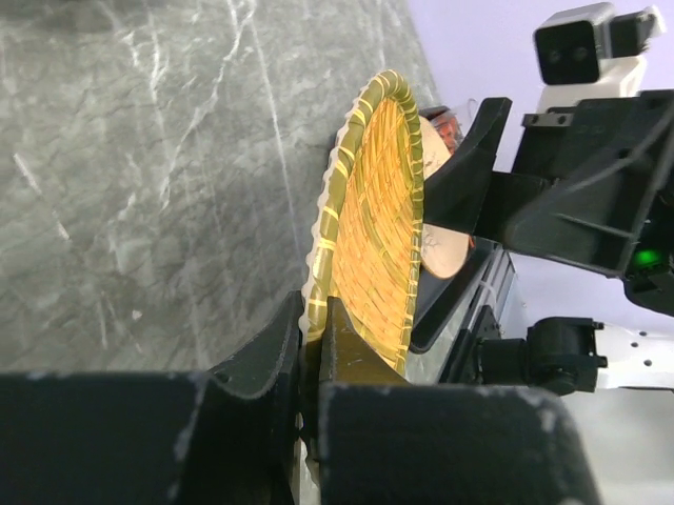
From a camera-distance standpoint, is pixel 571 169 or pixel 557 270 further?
pixel 557 270

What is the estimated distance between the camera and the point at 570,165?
0.253m

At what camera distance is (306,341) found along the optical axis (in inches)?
4.02

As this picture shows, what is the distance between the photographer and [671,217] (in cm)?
28.4

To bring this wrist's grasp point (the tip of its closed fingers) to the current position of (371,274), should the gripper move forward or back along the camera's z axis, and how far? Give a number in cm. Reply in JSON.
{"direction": "forward", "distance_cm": 6.4}

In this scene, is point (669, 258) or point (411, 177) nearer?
point (411, 177)

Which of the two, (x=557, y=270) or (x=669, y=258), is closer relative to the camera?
(x=669, y=258)

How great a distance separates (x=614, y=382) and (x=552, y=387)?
62 millimetres

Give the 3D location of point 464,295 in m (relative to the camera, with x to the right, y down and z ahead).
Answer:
(0.170, 0.053, 0.541)

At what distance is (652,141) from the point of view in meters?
0.208

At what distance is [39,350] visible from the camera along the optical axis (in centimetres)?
18.8

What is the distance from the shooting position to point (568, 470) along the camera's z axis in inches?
1.17

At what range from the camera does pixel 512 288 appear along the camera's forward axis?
772 mm

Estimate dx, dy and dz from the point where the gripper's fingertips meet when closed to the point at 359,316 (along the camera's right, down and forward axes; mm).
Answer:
(18, 12, 52)

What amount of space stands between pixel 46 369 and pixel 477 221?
0.272 meters

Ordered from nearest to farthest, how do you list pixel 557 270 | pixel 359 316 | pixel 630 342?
pixel 359 316 → pixel 630 342 → pixel 557 270

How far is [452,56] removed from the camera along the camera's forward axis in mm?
666

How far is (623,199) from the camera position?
8.51 inches

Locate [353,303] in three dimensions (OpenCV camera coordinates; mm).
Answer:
(8, 23, 193)

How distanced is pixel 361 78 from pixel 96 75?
0.309 m

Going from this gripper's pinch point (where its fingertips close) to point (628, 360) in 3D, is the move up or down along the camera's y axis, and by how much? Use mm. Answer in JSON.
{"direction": "down", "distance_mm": 96}

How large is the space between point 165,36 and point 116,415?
0.305 metres

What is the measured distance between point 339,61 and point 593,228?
0.324m

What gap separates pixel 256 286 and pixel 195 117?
124mm

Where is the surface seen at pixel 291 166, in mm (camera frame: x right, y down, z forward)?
(-37, -75, 348)

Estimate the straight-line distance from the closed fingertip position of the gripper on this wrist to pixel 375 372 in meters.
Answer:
0.071

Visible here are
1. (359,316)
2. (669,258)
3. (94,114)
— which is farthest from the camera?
(669,258)
